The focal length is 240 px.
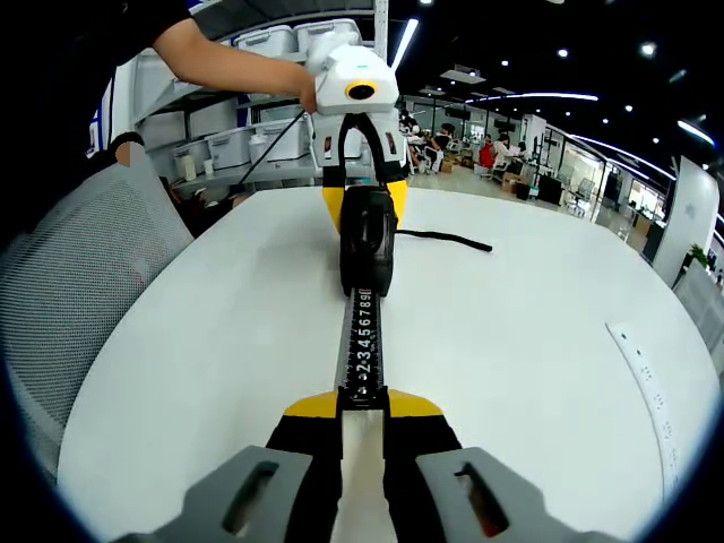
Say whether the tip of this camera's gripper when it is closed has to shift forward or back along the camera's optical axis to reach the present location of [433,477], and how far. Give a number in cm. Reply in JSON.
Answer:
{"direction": "back", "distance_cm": 8.0}

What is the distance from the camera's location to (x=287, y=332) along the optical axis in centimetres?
18.0

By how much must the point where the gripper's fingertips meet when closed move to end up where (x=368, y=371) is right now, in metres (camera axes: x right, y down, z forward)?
(-0.003, -0.011, 0.001)

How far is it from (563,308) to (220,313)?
36.2cm

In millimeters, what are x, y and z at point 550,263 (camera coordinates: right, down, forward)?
(278, -26, 285)

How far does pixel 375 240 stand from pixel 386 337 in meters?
0.07

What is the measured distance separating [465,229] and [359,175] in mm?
702

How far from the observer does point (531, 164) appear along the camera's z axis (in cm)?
348.5

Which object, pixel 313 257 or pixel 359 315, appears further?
pixel 313 257

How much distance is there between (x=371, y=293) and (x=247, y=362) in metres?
0.11

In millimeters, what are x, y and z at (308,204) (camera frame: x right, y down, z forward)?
(-111, -144, 428)

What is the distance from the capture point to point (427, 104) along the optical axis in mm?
4548

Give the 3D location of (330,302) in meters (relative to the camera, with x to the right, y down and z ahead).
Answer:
(-0.032, 0.020, 0.210)

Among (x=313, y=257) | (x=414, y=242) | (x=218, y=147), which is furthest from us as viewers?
(x=218, y=147)

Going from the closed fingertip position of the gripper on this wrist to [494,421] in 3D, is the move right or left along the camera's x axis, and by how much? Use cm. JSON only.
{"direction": "right", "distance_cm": 7.9}

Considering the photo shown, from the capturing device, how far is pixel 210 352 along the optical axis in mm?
155

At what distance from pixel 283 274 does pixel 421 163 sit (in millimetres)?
4441

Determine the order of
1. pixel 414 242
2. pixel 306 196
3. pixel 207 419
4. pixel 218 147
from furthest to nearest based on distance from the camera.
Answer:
pixel 218 147 > pixel 306 196 > pixel 414 242 > pixel 207 419

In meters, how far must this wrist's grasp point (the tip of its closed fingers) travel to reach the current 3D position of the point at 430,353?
0.06

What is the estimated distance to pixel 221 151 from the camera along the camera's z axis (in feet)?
3.57

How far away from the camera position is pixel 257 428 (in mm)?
114

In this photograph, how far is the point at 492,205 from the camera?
480mm

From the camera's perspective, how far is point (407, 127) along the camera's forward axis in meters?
4.10

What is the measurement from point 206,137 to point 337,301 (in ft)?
5.09

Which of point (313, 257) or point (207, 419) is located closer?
point (207, 419)

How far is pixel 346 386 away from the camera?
11.7 centimetres

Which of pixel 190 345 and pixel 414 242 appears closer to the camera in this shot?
pixel 190 345
